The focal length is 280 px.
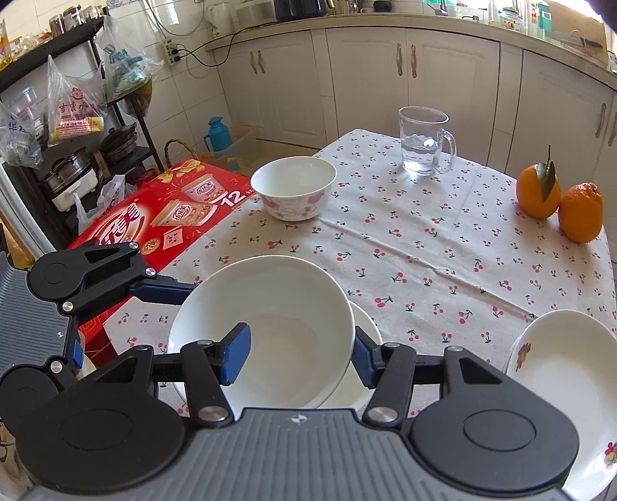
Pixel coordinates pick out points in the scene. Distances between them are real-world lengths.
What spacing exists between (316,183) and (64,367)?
0.359 m

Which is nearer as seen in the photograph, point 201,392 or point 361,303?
point 201,392

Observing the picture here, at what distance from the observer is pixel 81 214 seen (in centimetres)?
88.5

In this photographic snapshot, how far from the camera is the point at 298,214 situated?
1.148 ft

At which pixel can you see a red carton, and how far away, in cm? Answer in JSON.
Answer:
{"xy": [154, 219], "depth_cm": 49.8}

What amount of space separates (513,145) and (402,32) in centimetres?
60.7

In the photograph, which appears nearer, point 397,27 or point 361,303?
point 361,303

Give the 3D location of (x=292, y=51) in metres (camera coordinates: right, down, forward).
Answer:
(-0.029, -1.053, 1.132)

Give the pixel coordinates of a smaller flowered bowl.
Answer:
[293,189]

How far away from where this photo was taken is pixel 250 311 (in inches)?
6.87

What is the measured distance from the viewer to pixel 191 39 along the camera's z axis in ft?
4.044

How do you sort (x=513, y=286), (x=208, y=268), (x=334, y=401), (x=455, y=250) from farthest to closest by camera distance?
(x=208, y=268), (x=455, y=250), (x=513, y=286), (x=334, y=401)

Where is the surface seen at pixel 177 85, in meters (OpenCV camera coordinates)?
(-0.723, -1.066, 1.355)

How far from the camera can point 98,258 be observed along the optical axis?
16.5 cm

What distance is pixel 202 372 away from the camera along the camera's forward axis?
7.9 centimetres

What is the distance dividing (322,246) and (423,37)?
1.021 m

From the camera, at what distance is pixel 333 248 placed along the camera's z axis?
0.337 m

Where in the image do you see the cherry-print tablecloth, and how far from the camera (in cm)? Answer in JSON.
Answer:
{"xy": [424, 250], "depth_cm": 31.5}

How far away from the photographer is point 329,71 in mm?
1113

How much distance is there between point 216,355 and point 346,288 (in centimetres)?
20.9
